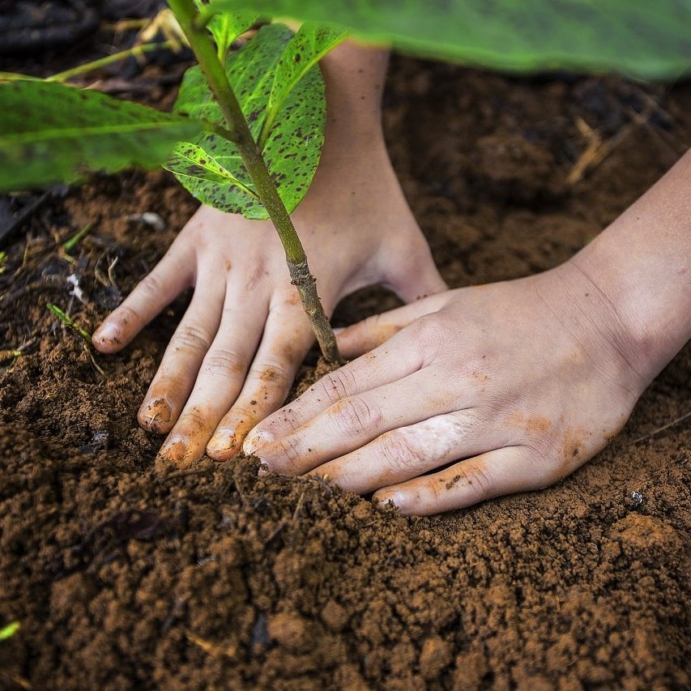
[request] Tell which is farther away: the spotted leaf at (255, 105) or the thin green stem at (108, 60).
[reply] the thin green stem
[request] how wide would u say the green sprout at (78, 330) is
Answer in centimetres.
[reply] 0.3 cm
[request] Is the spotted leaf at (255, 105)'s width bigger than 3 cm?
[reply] yes
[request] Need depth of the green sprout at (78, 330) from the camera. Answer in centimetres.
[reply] 37.4 cm
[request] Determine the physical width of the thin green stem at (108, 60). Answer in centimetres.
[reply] 0.4 cm
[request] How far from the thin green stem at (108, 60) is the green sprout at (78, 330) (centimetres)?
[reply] 17.5 cm
